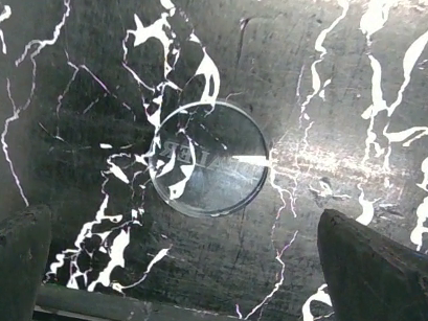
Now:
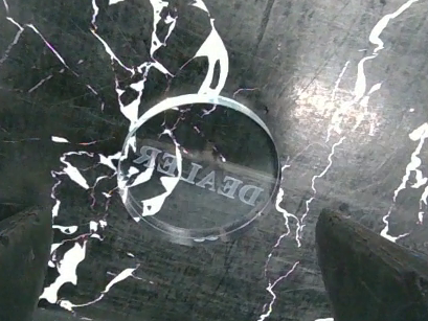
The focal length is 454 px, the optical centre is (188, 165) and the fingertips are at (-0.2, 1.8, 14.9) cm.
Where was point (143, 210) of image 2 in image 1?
[170, 194]
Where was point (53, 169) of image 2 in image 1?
[102, 170]
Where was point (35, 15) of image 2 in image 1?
[86, 58]
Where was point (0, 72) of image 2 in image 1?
[63, 101]
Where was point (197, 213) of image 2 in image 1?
[211, 193]
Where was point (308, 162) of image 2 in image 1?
[289, 144]
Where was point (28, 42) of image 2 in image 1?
[82, 77]
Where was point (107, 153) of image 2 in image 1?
[140, 152]
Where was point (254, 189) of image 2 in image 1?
[252, 168]
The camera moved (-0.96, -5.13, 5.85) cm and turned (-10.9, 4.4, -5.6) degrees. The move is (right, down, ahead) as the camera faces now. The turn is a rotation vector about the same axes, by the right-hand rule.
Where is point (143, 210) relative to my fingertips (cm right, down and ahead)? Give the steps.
In image 1: (170, 194)
Lens distortion: small
Without the rotation = (170, 194) rotated by (10.9, -4.4, 5.6) degrees = (136, 104)
Shift in y = 104 − 210 = -106 px
Pixels from centre = 104 − 165 = -61 px
Depth = (focal length × move down − pixels from centre × move ahead) / shift = (454 × (-5.13) − (-61) × 5.85) / (-106) = (-2329.02 − (-356.85)) / (-106) = -1972.17 / (-106) = 18.6 cm
Right of the camera = (x − centre x) × depth / focal length = (143 − 188) × 18.6 / 454 = -1.8 cm
Down from the camera = (y − centre y) × depth / focal length = (210 − 165) × 18.6 / 454 = 1.8 cm
From the fingertips = (right, down, depth) − fingertips = (-1.8, 1.8, 18.6) − (-0.2, 1.8, 14.9) = (-1.6, 0.0, 3.7) cm
If I closed now, would that point be between the fingertips? no
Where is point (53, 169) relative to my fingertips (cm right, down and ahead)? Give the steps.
In image 1: (102, 170)
Lens distortion: small
Without the rotation = (102, 170) rotated by (10.9, -4.4, 5.6) degrees = (68, 72)
Shift in y = 72 − 169 = -97 px
Pixels from centre = 72 − 165 = -93 px
Depth = (focal length × move down − pixels from centre × move ahead) / shift = (454 × (-5.13) − (-93) × 5.85) / (-97) = (-2329.02 − (-544.05)) / (-97) = -1784.97 / (-97) = 18.4 cm
Right of the camera = (x − centre x) × depth / focal length = (53 − 188) × 18.4 / 454 = -5.5 cm
Down from the camera = (y − centre y) × depth / focal length = (169 − 165) × 18.4 / 454 = 0.2 cm
From the fingertips = (right, down, depth) − fingertips = (-5.5, 0.2, 18.4) − (-0.2, 1.8, 14.9) = (-5.3, -1.6, 3.5) cm
If I closed now, would that point be between the fingertips? no
